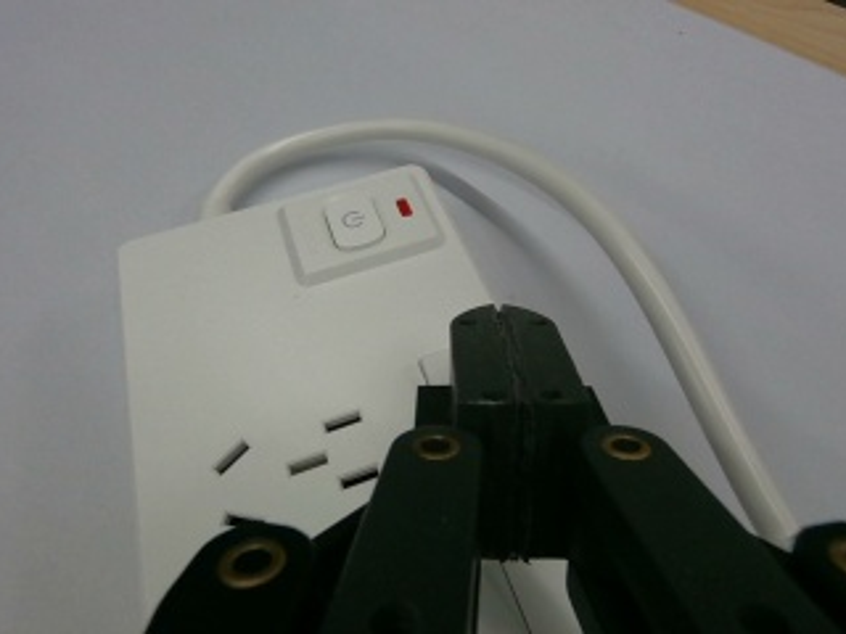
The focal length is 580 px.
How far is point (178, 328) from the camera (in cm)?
13.3
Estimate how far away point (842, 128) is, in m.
0.209
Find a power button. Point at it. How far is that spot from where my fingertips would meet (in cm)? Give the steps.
Where the fingertips would meet: pixel (494, 350), depth ≈ 11.2 cm
Power button: pixel (352, 220), depth ≈ 14.8 cm
Ahead = object depth - fingertip depth = 14.8 - 11.2 = 3.6 cm
Right of the fingertips ≈ -3.3 cm
Down from the fingertips ≈ -3.1 cm
Total distance = √(ahead² + right² + down²) = √(3.6² + (-3.3)² + (-3.1)²) = 5.8 cm
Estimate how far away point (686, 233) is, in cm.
18.1
